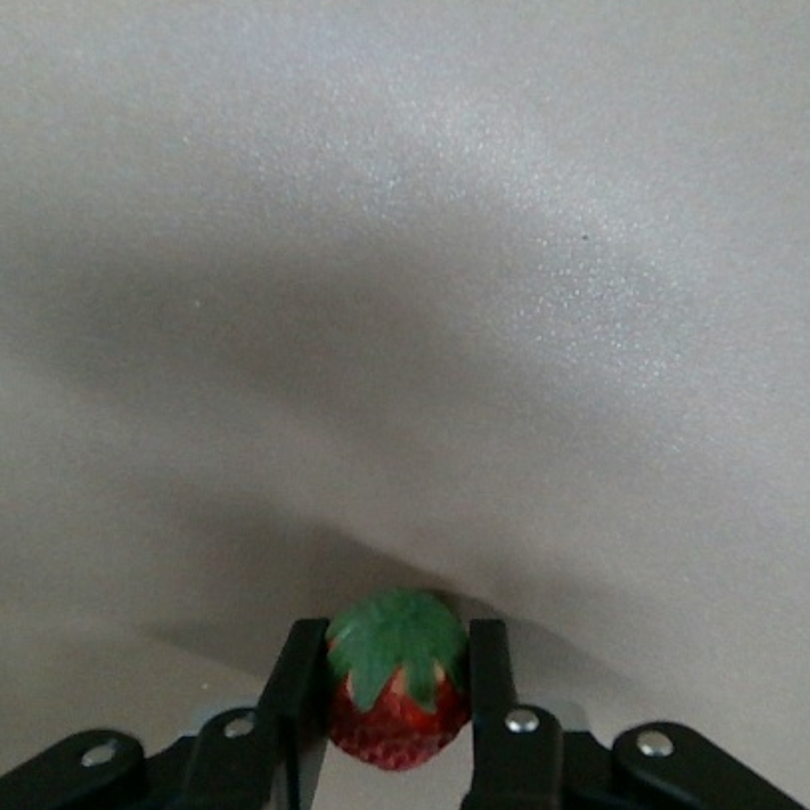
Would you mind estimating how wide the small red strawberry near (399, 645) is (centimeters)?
2.3 cm
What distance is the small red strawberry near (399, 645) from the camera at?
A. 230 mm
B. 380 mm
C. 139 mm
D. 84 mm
C
